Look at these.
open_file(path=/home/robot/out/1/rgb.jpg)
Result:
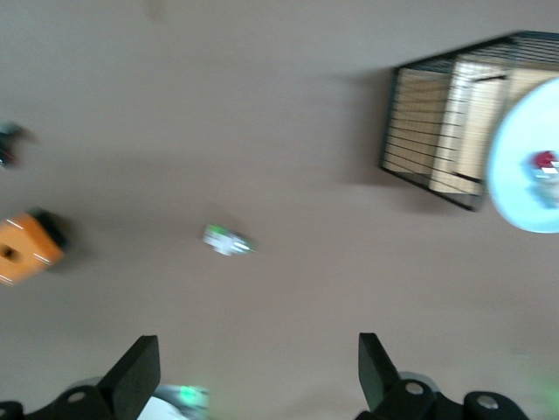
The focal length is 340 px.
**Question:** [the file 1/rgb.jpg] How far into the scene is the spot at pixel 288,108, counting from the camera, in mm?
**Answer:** 514

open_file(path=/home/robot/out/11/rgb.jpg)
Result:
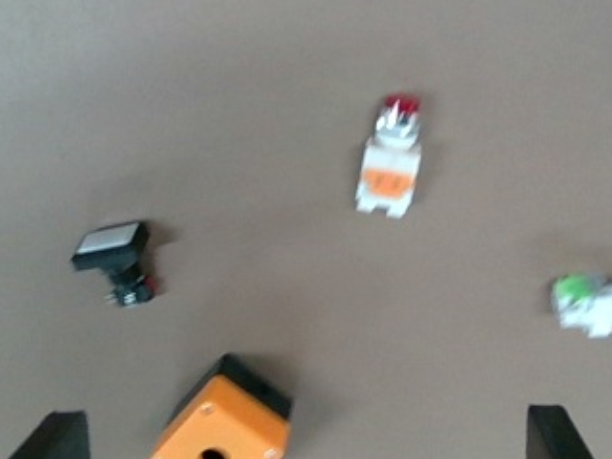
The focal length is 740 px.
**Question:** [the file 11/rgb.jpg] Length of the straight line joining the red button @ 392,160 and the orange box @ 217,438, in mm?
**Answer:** 243

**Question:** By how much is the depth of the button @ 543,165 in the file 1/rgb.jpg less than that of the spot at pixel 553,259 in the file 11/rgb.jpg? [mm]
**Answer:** 149

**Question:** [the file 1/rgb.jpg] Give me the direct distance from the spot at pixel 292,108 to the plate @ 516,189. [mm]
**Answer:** 318

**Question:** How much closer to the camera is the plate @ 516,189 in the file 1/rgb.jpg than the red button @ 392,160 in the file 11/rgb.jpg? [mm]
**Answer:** 87

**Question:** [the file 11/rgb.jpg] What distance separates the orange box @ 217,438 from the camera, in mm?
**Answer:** 564

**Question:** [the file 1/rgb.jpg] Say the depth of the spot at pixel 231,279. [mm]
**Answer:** 594

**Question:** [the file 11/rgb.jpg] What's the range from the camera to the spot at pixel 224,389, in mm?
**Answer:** 574

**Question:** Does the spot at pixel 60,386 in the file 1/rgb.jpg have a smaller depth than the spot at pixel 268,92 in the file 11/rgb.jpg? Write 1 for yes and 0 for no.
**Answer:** 0

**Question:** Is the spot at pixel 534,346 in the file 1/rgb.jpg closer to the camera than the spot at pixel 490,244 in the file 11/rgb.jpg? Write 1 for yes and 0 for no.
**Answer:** 0

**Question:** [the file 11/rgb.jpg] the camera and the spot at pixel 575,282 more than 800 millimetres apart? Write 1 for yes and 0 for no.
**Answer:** 0

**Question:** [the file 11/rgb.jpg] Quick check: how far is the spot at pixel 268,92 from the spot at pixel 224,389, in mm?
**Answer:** 224

